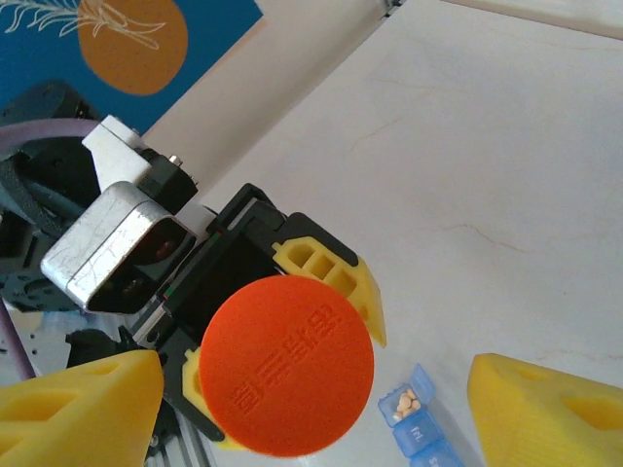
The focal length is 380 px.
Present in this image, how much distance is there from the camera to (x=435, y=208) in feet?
1.545

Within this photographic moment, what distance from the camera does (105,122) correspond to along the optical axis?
0.143 metres

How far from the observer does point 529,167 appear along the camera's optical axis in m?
0.437

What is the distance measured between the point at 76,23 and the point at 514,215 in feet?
2.060

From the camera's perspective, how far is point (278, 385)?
0.100 m

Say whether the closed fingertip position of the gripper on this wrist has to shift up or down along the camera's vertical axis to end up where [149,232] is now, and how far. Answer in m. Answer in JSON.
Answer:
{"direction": "up", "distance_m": 0.034}

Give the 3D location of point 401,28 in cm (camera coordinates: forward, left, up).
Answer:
(66.4, -16.1, 35.9)

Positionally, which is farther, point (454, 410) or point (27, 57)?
point (27, 57)

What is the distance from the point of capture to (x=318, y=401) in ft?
0.328

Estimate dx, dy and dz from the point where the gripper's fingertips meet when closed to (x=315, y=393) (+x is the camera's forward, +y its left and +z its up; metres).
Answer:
(0.006, 0.000, -0.008)

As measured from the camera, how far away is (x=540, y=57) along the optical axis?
49.9cm

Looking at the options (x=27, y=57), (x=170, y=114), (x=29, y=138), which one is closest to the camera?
(x=29, y=138)

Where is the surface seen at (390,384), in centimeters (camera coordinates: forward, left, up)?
(39.9, -8.5, -15.8)

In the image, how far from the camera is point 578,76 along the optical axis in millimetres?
461

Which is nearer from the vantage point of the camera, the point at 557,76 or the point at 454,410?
the point at 454,410

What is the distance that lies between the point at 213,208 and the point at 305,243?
53.4 centimetres

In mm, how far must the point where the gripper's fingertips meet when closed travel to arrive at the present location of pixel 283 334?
14

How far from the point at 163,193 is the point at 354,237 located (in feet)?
1.269

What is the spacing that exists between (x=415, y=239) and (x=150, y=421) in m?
0.411

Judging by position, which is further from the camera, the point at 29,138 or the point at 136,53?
the point at 136,53

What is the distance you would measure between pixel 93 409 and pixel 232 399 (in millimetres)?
39

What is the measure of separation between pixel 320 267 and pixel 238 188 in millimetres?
526

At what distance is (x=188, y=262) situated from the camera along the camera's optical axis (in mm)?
190

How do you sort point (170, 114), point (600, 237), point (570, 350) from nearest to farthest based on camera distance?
1. point (570, 350)
2. point (600, 237)
3. point (170, 114)

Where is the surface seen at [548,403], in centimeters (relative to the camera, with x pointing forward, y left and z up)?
(6.7, -4.2, -3.0)

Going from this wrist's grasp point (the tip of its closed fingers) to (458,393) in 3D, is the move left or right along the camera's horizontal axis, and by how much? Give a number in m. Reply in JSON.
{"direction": "right", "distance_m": 0.142}

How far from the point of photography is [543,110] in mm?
462
